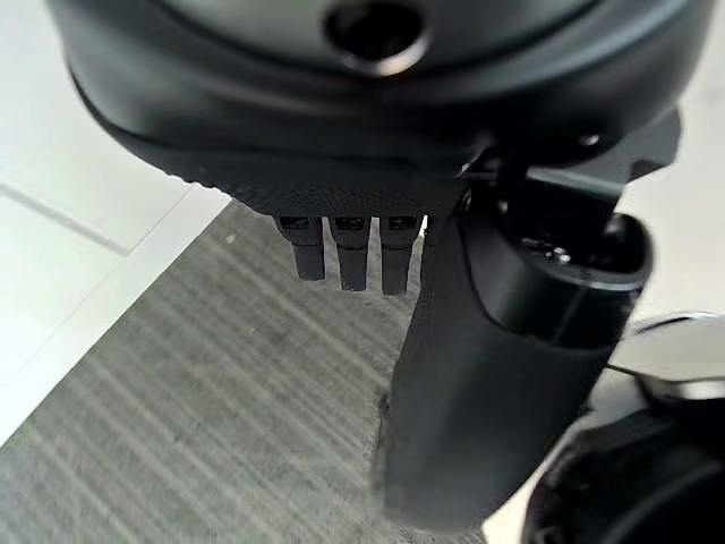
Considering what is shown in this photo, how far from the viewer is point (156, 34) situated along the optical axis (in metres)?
0.042

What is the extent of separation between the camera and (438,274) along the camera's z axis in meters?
0.063

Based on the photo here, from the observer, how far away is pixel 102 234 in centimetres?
49.6

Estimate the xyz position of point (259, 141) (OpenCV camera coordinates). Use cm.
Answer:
(-1.8, -2.2, 5.2)

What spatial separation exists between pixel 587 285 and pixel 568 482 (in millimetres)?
118

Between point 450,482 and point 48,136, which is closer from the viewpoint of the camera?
point 450,482

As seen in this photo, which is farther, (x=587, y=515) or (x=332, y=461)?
(x=332, y=461)

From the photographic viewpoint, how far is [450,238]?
0.198 feet

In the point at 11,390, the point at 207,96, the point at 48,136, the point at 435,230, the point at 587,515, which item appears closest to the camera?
the point at 207,96

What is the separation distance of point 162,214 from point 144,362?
0.870 ft

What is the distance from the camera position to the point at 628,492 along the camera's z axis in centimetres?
11.2

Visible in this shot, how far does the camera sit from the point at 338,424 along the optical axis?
1.869 ft

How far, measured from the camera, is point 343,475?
554 millimetres

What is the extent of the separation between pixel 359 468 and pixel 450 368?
56.8cm

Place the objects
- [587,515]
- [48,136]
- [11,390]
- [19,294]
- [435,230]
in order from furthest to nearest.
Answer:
[11,390], [19,294], [48,136], [587,515], [435,230]

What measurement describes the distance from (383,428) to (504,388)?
0.039 metres

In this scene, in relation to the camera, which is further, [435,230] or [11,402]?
[11,402]

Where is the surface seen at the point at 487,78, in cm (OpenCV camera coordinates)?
(1.4, -2.7, 4.5)

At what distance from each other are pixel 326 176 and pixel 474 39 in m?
0.029

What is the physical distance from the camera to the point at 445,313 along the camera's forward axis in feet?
0.204

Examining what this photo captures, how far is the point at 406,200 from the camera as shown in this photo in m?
0.068

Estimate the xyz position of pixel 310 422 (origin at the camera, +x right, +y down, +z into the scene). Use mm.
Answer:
(-114, 233, 573)

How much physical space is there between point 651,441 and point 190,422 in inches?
25.80
